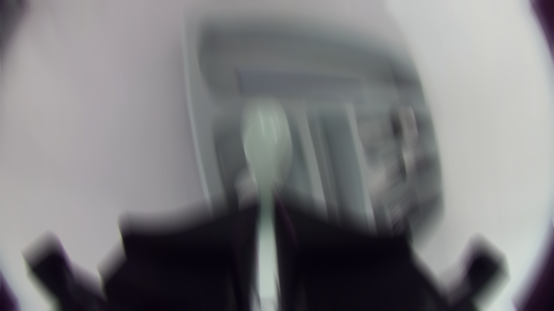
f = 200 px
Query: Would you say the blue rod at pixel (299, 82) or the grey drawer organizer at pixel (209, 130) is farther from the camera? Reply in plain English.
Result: The blue rod, by depth.
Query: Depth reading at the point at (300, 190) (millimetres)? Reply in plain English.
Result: Roughly 138 mm.
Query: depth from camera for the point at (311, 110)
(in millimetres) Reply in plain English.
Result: About 145 mm.
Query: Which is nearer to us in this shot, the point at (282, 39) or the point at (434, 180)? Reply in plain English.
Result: Should be the point at (282, 39).
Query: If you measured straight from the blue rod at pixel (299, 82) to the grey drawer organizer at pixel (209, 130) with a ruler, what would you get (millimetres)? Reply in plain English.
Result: Around 113 mm.
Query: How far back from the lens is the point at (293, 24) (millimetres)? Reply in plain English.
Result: About 152 mm from the camera.
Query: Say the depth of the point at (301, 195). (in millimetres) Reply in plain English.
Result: It's roughly 137 mm from the lens.
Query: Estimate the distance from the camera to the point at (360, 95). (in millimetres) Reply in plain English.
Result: Estimated at 162 mm.
